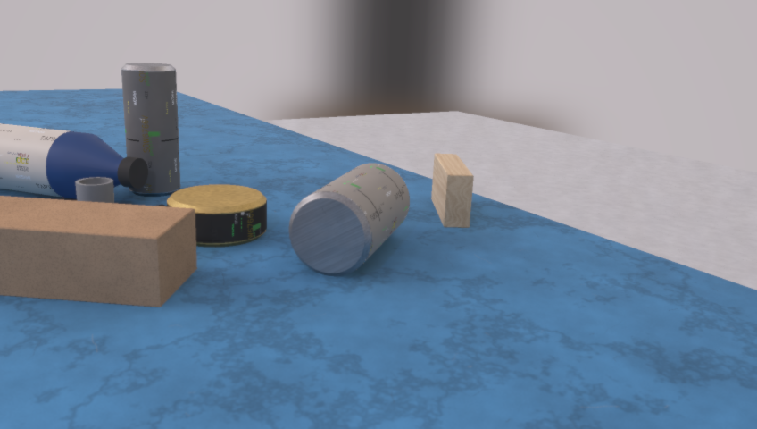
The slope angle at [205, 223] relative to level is 90°.
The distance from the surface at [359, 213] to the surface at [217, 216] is 13.4 cm.
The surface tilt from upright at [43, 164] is 11°.
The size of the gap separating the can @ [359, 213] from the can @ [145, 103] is 20.4 cm.
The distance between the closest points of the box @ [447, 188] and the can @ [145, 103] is 27.4 cm.
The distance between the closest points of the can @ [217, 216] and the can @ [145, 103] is 9.6 cm.
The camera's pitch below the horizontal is 16°.
